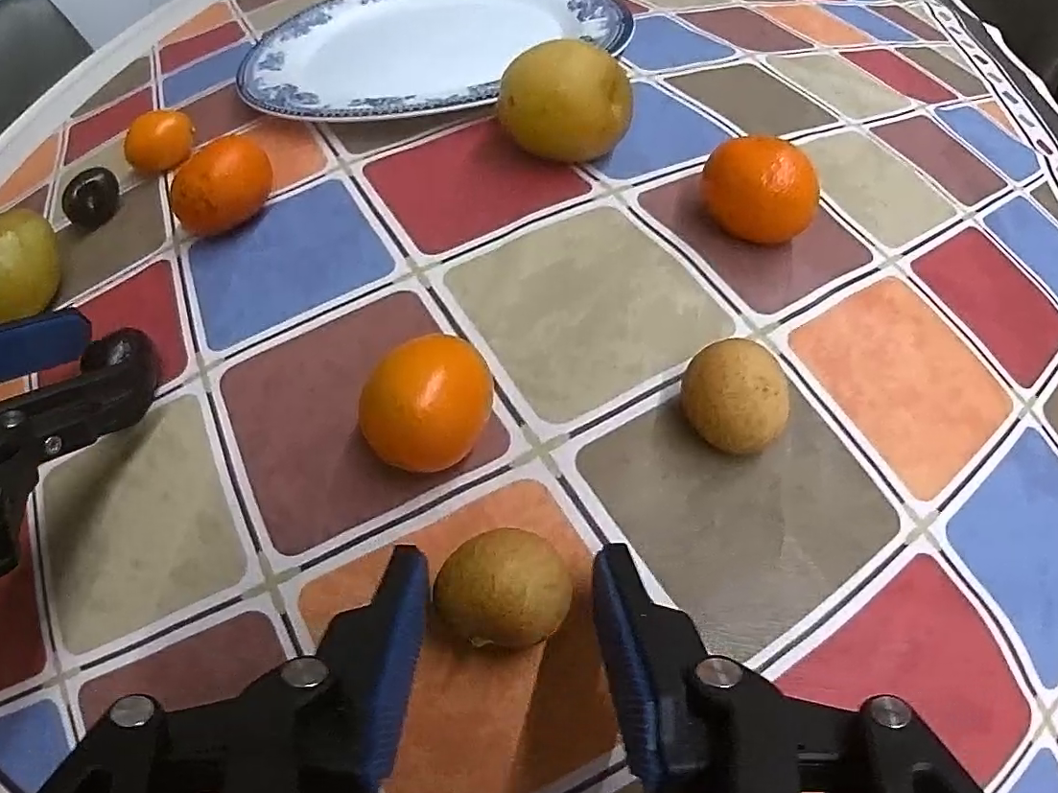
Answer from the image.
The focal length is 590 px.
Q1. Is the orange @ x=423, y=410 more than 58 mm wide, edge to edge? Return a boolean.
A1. false

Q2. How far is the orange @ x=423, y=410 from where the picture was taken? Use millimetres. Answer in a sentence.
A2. I'd estimate 130 mm.

